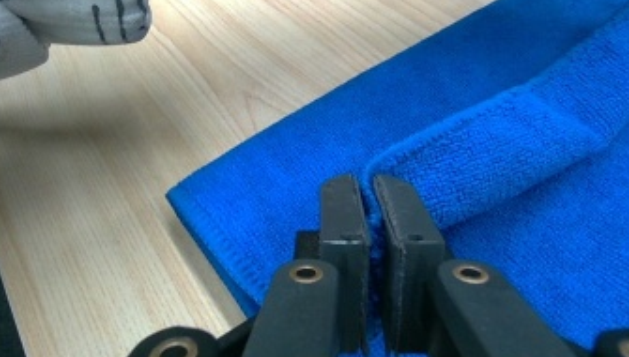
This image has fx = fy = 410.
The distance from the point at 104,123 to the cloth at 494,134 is 18.9 centimetres.
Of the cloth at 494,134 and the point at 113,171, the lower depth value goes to the cloth at 494,134.
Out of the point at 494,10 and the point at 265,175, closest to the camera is the point at 265,175.
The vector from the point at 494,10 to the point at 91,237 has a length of 24.9 centimetres.
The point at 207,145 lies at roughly 20.1 centimetres from the camera.
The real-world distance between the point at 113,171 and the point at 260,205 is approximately 7.8 centimetres.
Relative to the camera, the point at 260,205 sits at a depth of 17.1 centimetres.
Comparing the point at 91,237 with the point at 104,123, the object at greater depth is the point at 104,123.
